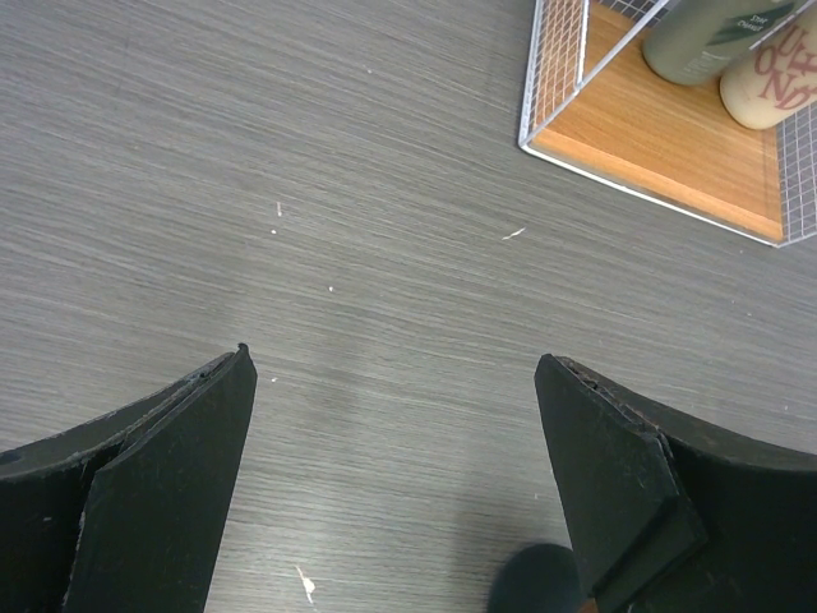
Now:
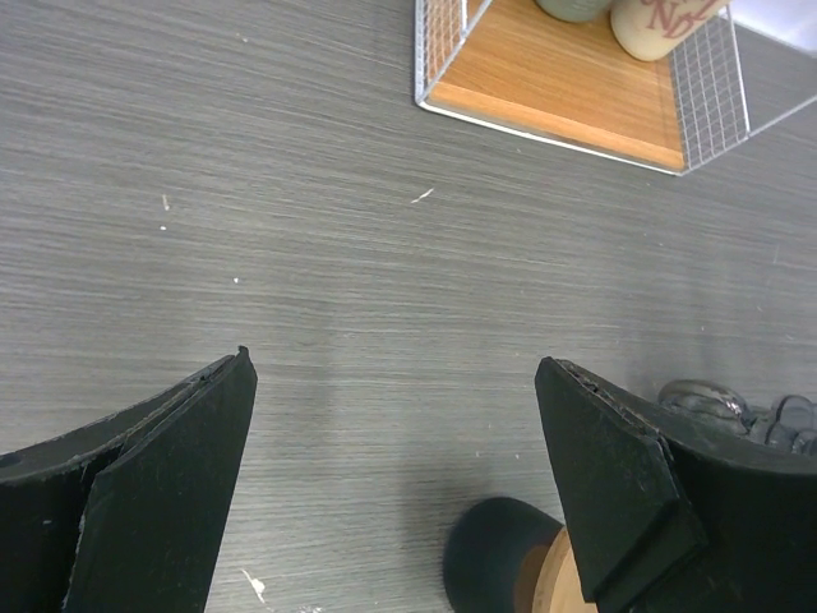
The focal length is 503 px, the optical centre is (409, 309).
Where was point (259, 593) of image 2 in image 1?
[309, 592]
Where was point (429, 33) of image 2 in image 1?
[540, 82]
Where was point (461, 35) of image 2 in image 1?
[575, 87]
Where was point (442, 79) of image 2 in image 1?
[548, 126]
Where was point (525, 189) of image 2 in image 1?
[615, 241]
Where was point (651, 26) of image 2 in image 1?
[764, 95]
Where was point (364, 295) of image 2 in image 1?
[446, 321]
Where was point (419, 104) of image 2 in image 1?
[522, 146]
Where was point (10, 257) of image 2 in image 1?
[142, 240]
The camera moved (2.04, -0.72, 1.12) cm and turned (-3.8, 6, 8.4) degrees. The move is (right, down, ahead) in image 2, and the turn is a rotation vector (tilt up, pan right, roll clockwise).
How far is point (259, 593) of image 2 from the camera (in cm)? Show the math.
Match in image 1: (309, 592)
Lens distortion: small
With the camera's turn undone = (309, 592) rotated by (3.8, -6, -8.4) degrees = (298, 570)
Shift in x = 298 − 259 = 39 px
Pixels from centre = 298 − 409 = -111 px
Depth = (focal length × move right − pixels from centre × move ahead) ÷ shift = (503 × 2.04 − (-111) × 1.12) ÷ 39 = (1026.12 − (-124.32)) ÷ 39 = 1150.44 ÷ 39 = 29.5 cm
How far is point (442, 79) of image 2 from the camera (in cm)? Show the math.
Match in image 1: (548, 126)
Lens distortion: small
With the camera's turn undone = (548, 126) rotated by (3.8, -6, -8.4) degrees = (465, 77)
Shift in x = 465 − 442 = 23 px
Pixels from centre = 465 − 409 = 56 px
Depth = (focal length × move right − pixels from centre × move ahead) ÷ shift = (503 × 2.04 − 56 × 1.12) ÷ 23 = (1026.12 − 62.72) ÷ 23 = 963.4 ÷ 23 = 41.9 cm
